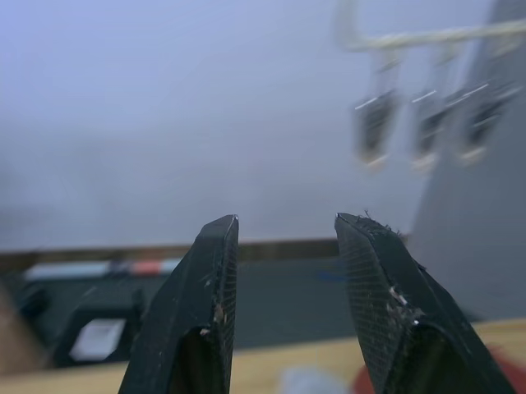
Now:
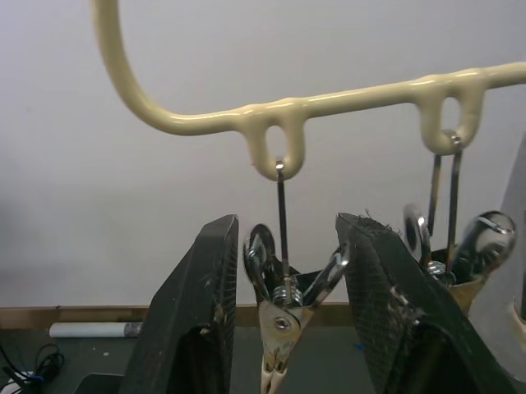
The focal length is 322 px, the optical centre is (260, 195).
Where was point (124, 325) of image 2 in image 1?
[106, 264]
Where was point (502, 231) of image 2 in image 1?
moved
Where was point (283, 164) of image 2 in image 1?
moved
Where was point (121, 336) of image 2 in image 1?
[104, 274]
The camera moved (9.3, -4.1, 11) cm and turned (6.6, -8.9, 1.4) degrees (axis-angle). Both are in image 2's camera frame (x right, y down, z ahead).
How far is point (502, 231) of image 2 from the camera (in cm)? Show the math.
Match in image 1: it moved, so can't triangulate
Depth by eye ≈ 8.5 cm
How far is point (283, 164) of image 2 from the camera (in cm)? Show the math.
Match in image 1: it moved, so can't triangulate
Depth by eye ≈ 11.0 cm
